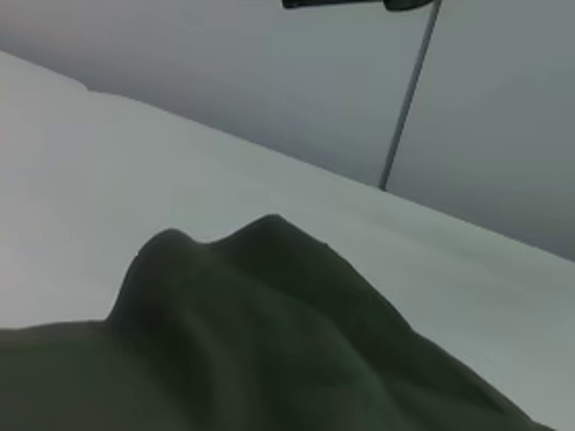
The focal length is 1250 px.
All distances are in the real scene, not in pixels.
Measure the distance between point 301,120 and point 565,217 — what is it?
0.190m

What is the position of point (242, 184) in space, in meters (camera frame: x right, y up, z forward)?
(-0.026, 0.018, 0.723)

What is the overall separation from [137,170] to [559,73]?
28.0 centimetres

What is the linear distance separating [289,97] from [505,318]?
29.4 cm

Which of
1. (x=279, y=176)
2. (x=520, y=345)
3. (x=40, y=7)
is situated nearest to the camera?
(x=520, y=345)

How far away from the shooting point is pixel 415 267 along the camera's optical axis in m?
0.660

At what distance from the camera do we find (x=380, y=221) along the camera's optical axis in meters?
0.731

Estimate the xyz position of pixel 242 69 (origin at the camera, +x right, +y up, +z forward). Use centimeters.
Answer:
(-3.1, 10.0, 86.5)

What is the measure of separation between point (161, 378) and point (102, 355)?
0.070 ft

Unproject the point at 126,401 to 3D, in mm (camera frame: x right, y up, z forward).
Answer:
(-48, -56, 381)

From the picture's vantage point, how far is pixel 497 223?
32.17 inches

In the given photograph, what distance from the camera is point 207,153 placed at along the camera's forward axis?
0.772m

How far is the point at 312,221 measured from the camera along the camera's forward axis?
0.687 meters

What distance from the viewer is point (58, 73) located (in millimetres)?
915

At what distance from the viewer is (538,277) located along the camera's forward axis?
70.8cm

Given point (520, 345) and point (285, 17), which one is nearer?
point (520, 345)

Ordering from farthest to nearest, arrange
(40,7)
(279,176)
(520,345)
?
1. (40,7)
2. (279,176)
3. (520,345)

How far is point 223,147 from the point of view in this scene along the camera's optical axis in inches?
31.63

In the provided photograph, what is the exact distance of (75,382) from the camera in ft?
1.263

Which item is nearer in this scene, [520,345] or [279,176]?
[520,345]

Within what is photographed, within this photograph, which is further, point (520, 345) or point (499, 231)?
point (499, 231)

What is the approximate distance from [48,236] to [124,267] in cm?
3.9

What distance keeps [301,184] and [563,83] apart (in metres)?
0.181
